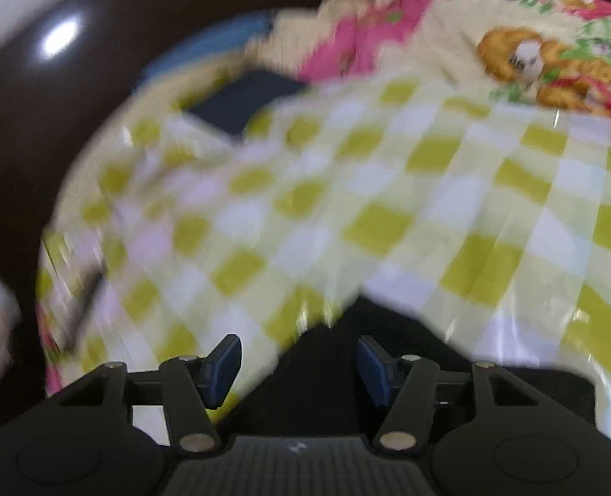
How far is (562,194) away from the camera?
261 mm

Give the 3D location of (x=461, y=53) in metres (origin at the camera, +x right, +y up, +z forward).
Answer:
(0.310, 0.385, 0.536)

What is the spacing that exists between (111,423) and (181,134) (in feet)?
1.96

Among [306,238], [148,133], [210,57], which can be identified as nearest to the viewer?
[306,238]

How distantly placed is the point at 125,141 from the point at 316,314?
1.643 ft

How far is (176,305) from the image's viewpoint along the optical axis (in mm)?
387

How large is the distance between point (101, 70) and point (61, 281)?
0.58 m

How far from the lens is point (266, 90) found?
25.88 inches

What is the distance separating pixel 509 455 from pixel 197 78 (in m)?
0.75

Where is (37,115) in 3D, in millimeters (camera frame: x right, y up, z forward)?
(-697, 357, 627)

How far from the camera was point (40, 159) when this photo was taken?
65.4 cm

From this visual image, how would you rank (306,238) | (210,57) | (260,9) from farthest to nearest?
(260,9) → (210,57) → (306,238)

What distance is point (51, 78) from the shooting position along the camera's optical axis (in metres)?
0.62

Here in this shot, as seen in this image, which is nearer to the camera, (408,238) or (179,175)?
(408,238)

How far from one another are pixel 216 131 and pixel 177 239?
0.25m

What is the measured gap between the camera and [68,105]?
67.5 cm

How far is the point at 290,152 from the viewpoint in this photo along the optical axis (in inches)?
19.39

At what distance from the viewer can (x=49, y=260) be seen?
0.53 metres

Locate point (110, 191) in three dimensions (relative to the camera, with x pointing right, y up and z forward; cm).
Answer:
(-37.3, 11.1, 57.0)

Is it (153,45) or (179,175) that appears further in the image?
(153,45)

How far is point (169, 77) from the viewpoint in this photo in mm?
610

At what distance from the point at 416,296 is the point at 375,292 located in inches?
1.43
